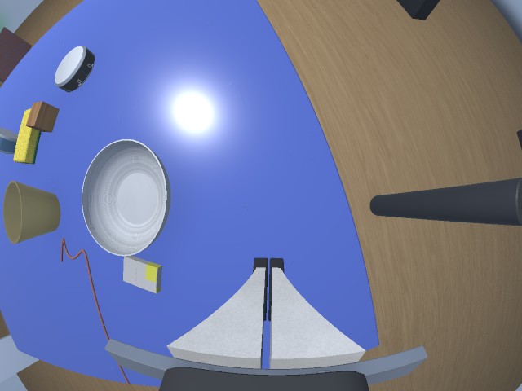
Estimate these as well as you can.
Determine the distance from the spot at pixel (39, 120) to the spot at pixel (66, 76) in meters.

about 0.087 m

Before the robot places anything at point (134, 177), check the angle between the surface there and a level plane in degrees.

about 1 degree

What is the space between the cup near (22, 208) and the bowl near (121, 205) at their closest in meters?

about 0.100 m

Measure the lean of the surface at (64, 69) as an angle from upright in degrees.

about 90 degrees

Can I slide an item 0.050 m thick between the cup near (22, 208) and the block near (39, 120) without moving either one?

yes

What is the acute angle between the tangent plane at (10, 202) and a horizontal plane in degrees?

about 80 degrees

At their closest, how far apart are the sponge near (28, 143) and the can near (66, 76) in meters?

about 0.064 m

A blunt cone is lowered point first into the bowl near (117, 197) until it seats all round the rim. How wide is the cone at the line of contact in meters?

about 0.122 m

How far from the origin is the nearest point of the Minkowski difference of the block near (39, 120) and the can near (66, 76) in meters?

about 0.034 m

